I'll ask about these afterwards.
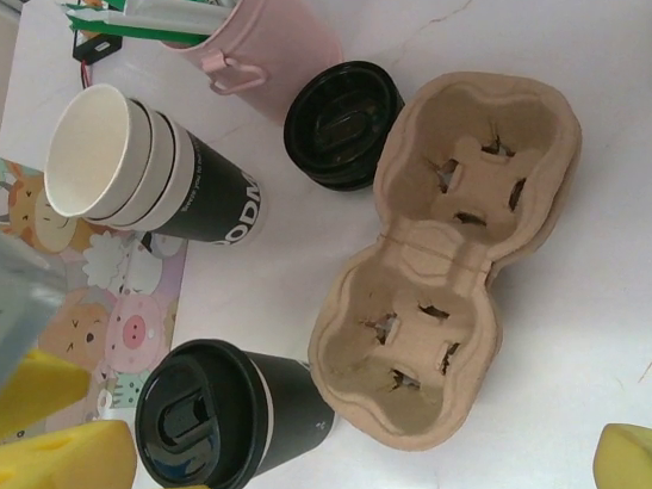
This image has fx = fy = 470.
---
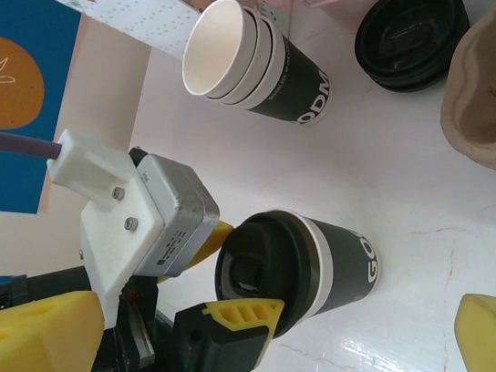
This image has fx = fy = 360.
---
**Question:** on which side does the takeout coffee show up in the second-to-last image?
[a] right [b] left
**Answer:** [b] left

